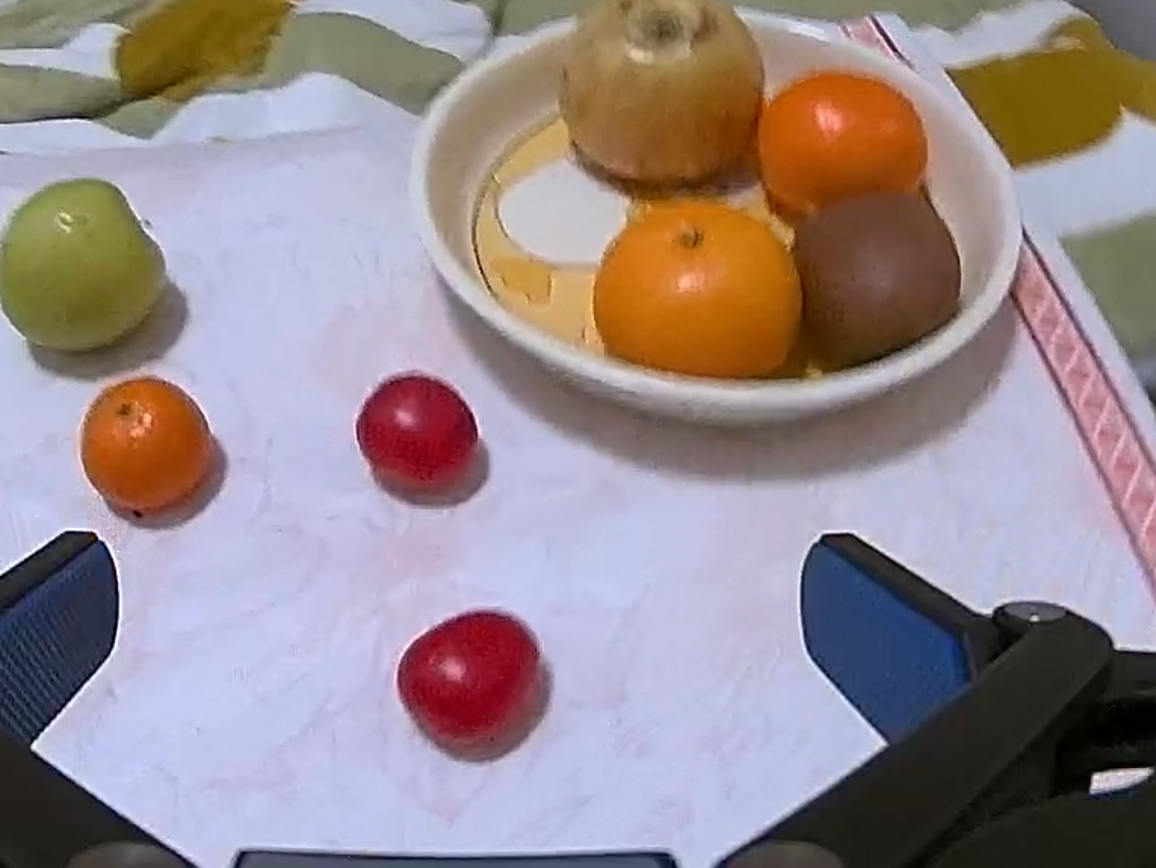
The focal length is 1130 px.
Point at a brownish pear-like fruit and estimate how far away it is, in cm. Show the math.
Pixel: (659, 83)
Opposite edges: (561, 81), (763, 98)
Size in the image = √((763 − 561)² + (98 − 81)²) = 203 px
Actual size ≈ 6.9 cm
Distance = focal length × actual size ÷ size in the image = 1130 × 6.9 ÷ 203 = 38.4 cm
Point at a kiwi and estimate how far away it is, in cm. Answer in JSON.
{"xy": [875, 253], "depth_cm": 30.5}
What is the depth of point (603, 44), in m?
0.367
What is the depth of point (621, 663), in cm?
26.8
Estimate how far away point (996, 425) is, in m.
0.311
